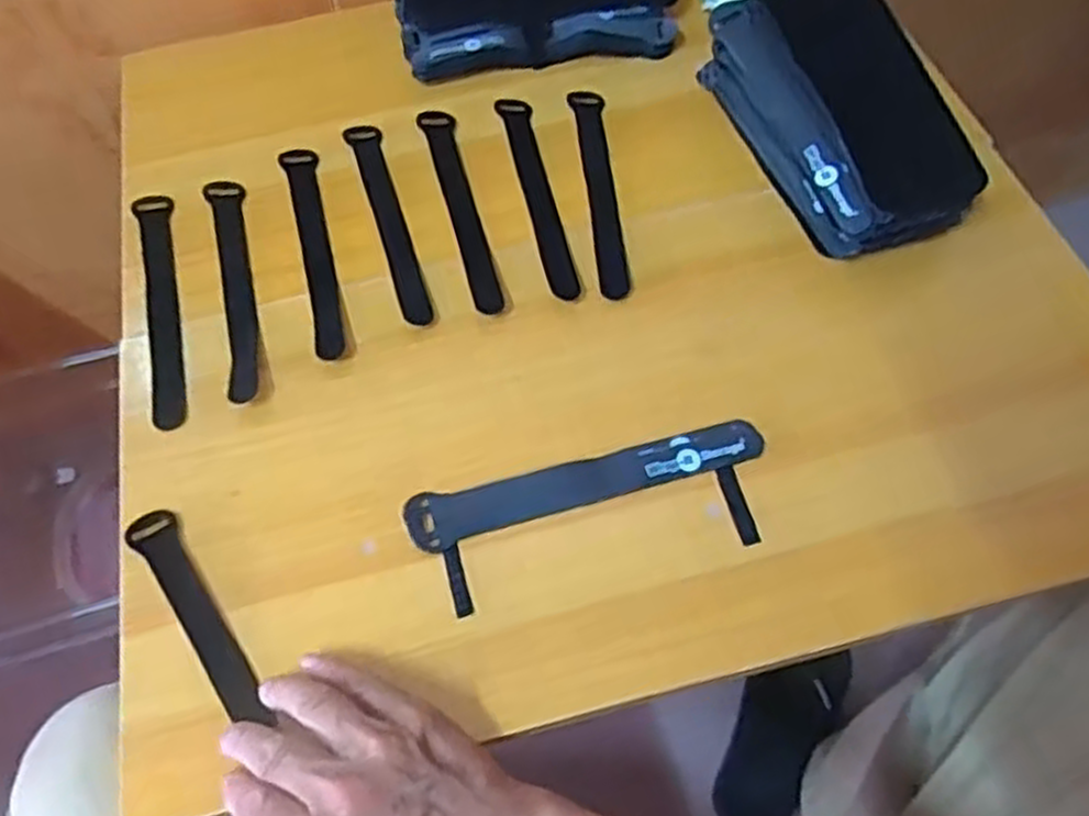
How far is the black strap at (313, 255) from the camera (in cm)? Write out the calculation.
Endpoints: (296, 149), (337, 360)
True size ≈ 14.3 cm
Size in pixels = sqrt((337 - 296)^2 + (360 - 149)^2) = 215 px
Focal length ≈ 860 px
Depth = focal length * true size / size in pixels = 860 * 14.3 / 215 = 57.2 cm
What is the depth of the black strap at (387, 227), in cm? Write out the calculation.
Endpoints: (359, 126), (425, 326)
True size ≈ 14.4 cm
Size in pixels = sqrt((425 - 359)^2 + (326 - 126)^2) = 211 px
Depth = focal length * true size / size in pixels = 860 * 14.4 / 211 = 58.7 cm
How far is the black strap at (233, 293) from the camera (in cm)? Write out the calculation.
Endpoints: (224, 182), (247, 402)
True size ≈ 14.5 cm
Size in pixels = sqrt((247 - 224)^2 + (402 - 182)^2) = 221 px
Depth = focal length * true size / size in pixels = 860 * 14.5 / 221 = 56.4 cm
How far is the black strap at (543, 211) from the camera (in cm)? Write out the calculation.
Endpoints: (510, 98), (571, 300)
True size ≈ 14.4 cm
Size in pixels = sqrt((571 - 510)^2 + (300 - 98)^2) = 211 px
Depth = focal length * true size / size in pixels = 860 * 14.4 / 211 = 58.7 cm
